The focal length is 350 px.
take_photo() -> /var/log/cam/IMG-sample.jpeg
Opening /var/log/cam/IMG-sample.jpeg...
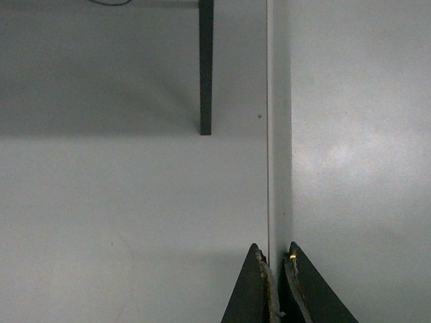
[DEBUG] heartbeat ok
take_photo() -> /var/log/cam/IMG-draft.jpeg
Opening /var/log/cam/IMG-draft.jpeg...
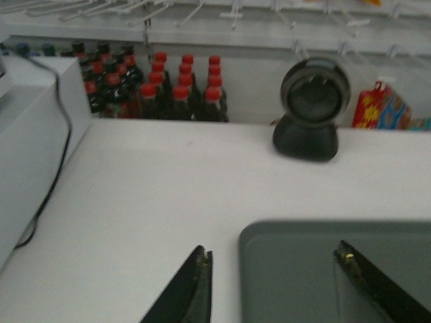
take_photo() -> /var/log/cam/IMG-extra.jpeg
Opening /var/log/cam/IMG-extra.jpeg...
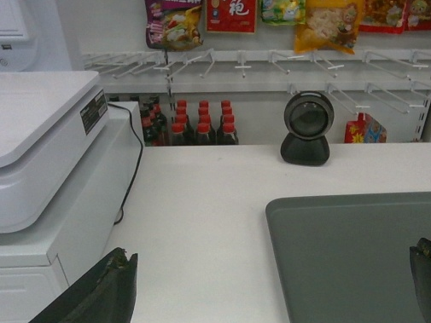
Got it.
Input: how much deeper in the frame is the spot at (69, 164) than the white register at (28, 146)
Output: 3.0 in.
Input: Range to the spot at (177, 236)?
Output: 19.1 in.
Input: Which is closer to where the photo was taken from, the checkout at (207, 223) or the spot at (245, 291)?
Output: The spot at (245, 291).
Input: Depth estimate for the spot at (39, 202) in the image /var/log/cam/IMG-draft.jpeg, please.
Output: 15.9 in.
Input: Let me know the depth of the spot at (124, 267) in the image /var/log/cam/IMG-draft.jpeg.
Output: 14.2 in.
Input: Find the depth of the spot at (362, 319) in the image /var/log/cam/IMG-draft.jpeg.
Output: 3.1 in.
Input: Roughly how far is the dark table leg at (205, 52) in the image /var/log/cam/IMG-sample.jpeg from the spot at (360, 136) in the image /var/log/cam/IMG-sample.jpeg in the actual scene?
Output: 32.4 in.
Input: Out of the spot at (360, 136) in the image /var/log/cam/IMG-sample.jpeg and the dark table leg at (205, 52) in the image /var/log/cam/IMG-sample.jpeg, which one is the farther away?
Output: The dark table leg at (205, 52) in the image /var/log/cam/IMG-sample.jpeg.
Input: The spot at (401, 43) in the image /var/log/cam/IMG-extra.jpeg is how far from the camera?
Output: 41.3 in.
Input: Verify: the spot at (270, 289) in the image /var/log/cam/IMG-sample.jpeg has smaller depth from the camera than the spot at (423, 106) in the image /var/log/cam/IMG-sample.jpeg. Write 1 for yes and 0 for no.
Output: 1
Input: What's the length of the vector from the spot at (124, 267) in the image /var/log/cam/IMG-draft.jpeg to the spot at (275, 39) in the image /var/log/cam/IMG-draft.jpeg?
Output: 28.7 in.
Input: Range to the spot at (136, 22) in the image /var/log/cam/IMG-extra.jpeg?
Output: 40.8 in.
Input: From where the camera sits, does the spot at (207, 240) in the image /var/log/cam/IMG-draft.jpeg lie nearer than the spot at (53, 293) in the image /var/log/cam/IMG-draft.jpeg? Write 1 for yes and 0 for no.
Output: 0
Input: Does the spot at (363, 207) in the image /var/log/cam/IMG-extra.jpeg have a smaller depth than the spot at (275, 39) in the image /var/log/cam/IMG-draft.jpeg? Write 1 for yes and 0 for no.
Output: 1
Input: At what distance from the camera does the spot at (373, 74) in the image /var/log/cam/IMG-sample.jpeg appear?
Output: 4.7 in.
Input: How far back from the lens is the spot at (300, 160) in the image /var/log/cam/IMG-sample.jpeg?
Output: 4.4 in.
